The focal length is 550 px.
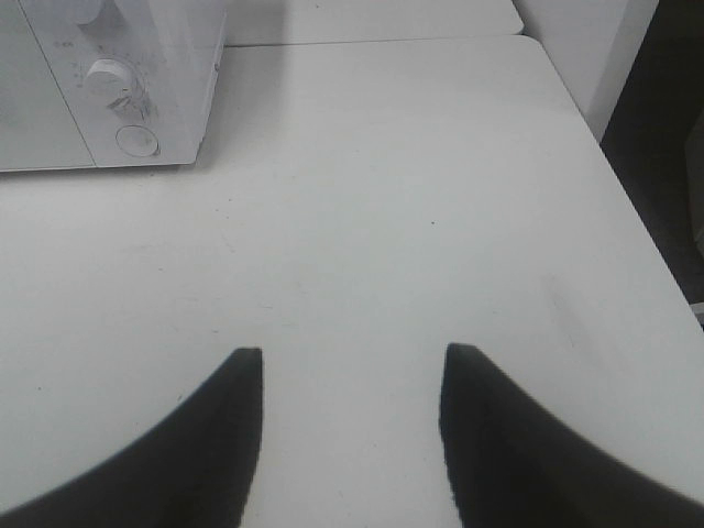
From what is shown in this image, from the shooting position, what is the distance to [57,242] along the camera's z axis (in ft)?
1.587

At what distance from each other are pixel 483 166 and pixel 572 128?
0.388 feet

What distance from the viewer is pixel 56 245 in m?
0.481

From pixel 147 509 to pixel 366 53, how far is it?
681mm

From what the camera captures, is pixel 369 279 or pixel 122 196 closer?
pixel 369 279

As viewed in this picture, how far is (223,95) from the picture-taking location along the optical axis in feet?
2.059

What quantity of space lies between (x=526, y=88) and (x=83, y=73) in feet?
1.500

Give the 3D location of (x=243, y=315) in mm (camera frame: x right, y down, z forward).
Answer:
(-85, 56, 430)

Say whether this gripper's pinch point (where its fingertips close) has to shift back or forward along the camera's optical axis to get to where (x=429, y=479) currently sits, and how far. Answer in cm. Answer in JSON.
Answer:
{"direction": "forward", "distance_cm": 22.8}

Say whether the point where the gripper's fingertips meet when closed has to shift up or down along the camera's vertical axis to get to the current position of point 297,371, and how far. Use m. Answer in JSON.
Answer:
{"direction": "down", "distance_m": 0.062}

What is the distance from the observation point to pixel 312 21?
0.738 metres

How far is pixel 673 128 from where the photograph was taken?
1867mm

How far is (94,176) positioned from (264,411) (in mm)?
308

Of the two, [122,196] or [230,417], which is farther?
[122,196]

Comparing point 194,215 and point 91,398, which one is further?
point 194,215

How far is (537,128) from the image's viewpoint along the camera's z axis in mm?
584

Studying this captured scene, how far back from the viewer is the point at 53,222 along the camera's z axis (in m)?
0.500

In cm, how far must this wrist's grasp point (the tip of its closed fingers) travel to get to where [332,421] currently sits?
26.9

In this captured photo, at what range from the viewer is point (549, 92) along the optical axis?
0.627 meters

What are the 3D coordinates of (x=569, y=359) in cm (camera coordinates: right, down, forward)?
(15.9, 8.5, 40.3)

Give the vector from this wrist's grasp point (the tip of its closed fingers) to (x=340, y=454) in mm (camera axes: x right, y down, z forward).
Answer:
(-7, 106, 238)

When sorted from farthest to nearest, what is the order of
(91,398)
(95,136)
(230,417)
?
(95,136) → (91,398) → (230,417)

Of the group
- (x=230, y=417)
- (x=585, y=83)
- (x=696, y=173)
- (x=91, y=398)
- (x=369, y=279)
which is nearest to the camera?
(x=230, y=417)

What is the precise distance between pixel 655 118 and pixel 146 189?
1.887 m

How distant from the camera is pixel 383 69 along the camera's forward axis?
662mm

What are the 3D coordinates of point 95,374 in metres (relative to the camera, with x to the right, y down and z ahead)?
(-0.184, 0.095, 0.398)

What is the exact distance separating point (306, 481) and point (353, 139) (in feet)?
1.131
